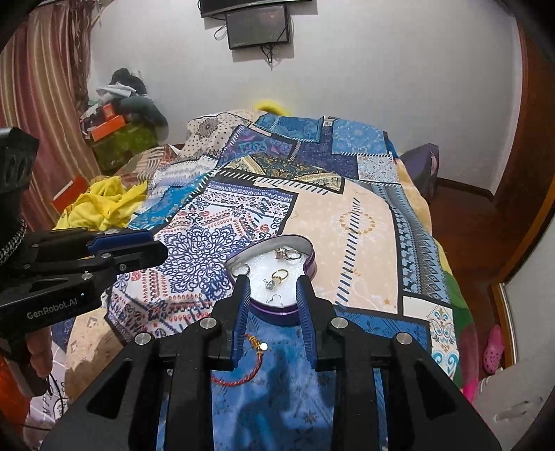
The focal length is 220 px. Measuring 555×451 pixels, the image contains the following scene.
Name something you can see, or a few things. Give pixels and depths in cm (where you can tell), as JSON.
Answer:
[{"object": "heart-shaped tin", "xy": [308, 265], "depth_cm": 22.6}, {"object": "bed", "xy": [364, 221], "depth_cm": 30.3}, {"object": "red bracelet", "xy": [249, 362]}]

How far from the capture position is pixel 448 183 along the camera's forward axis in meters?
1.38

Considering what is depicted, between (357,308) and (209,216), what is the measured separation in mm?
259

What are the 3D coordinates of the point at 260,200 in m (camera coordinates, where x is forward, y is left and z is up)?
(0.357, 0.028, 0.041)

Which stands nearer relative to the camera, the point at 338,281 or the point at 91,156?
the point at 338,281

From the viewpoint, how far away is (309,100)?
127.2 cm

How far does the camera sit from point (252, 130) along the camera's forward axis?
707 millimetres

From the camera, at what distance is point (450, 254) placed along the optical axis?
95.9cm

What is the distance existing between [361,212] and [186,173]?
508mm

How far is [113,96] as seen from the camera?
1.09 m

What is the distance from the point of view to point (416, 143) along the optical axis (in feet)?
4.15

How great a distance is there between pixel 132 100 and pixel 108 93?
0.26 metres

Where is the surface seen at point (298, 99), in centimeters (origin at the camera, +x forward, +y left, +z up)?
(128.0, -14.9, 84.9)

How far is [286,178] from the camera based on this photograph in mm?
396

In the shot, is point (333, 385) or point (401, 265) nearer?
point (333, 385)

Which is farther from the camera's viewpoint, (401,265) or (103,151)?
(103,151)

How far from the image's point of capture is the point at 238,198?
37.0 centimetres
